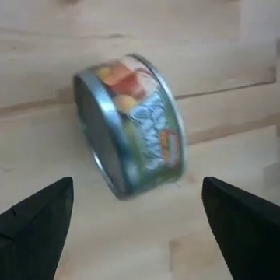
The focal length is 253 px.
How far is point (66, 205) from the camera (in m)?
0.093
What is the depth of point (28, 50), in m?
0.172
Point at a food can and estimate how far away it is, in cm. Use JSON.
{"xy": [131, 125], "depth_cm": 11.8}
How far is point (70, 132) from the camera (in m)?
0.192
